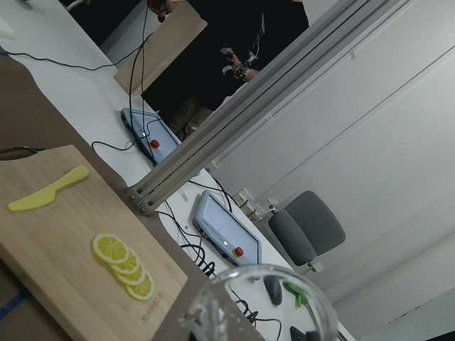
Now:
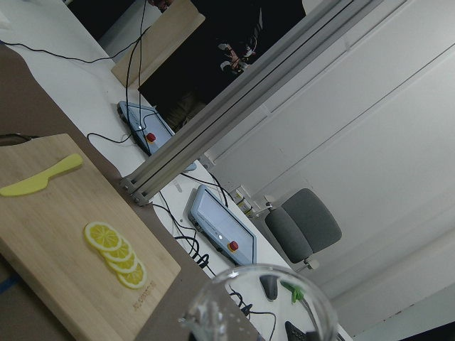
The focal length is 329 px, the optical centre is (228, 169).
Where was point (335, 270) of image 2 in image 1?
[339, 272]
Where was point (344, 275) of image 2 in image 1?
[348, 277]
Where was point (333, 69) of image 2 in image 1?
[335, 71]
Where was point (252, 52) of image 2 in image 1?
[255, 57]
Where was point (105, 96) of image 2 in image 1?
[109, 104]
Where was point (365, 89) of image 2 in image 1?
[367, 90]
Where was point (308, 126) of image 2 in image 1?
[311, 128]
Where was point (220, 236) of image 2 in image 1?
[225, 242]
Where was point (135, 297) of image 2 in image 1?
[143, 309]
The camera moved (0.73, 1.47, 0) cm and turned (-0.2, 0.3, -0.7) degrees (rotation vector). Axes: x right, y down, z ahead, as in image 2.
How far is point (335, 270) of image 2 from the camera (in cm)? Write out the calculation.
Match in image 1: (339, 272)
Lens distortion: small
Without the rotation = (339, 272) rotated by (0.2, -0.3, 0.7) degrees = (336, 272)
Parallax in y = 272 - 270 = 2 px, too small to triangulate
Depth by eye ≈ 270.2 cm
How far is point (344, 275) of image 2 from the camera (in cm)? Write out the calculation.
Match in image 1: (348, 277)
Lens distortion: small
Without the rotation = (348, 277) rotated by (0.2, -0.3, 0.7) degrees = (345, 277)
Parallax in y = 277 - 275 = 2 px, too small to triangulate
Depth by eye ≈ 237.2 cm
